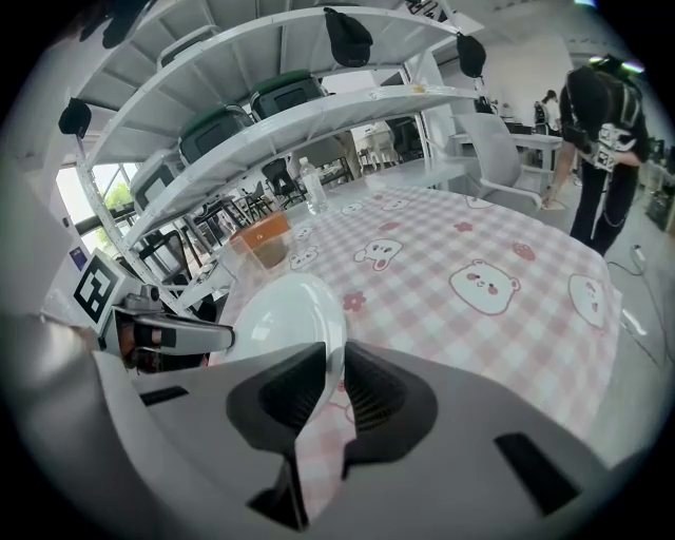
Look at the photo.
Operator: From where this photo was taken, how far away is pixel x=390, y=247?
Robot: 0.287 metres
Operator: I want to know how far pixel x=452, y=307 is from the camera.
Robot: 0.156 metres
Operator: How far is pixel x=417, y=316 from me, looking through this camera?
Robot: 0.167 metres
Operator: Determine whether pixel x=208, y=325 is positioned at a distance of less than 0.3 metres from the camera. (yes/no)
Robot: Yes
